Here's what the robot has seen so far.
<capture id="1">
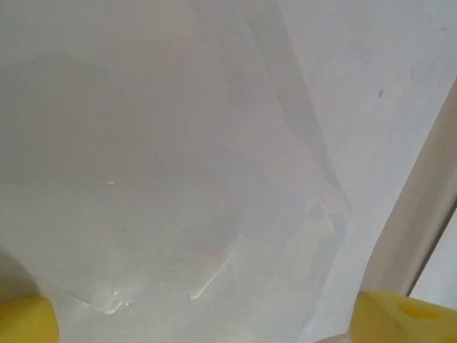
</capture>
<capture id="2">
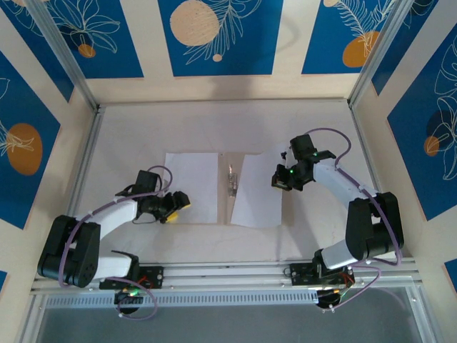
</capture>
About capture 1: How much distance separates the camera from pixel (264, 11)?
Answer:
~3.7 in
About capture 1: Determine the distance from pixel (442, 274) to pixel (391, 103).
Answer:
~6.4 in
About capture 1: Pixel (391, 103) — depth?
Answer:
~5.9 in
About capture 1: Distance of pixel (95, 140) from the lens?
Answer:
~3.0 in
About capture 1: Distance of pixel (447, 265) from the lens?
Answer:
~10.7 in
